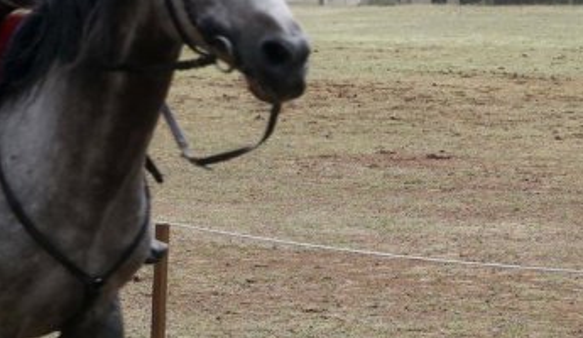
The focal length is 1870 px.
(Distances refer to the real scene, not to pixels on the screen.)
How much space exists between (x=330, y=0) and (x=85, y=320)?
197 feet

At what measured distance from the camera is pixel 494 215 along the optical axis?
13638 millimetres

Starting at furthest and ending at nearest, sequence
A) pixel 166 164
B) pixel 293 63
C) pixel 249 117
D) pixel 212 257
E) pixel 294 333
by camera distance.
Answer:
pixel 249 117 → pixel 166 164 → pixel 212 257 → pixel 294 333 → pixel 293 63

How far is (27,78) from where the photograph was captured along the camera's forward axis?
5.37 meters

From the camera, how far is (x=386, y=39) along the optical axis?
32420 millimetres

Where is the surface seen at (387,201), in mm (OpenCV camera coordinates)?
(739, 252, 14368)

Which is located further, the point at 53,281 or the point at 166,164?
the point at 166,164

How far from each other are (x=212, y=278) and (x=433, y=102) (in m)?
10.2

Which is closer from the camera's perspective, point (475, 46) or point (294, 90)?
point (294, 90)

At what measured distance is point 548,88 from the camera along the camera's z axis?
2222cm

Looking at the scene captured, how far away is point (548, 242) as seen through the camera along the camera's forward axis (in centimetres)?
1248

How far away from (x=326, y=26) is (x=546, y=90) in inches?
658

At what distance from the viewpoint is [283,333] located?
943cm

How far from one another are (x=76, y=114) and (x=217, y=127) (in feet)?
44.8

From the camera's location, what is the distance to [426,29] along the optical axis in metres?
35.8

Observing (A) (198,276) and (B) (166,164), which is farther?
(B) (166,164)

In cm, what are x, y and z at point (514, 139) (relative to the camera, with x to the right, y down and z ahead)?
(214, -28, 1795)

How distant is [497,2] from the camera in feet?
190

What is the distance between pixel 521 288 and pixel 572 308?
64 cm

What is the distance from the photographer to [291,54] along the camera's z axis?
441cm

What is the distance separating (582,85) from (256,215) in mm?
9822

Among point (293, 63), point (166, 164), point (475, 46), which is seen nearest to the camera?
point (293, 63)

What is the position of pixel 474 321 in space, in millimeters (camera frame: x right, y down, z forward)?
(952, 797, 9783)
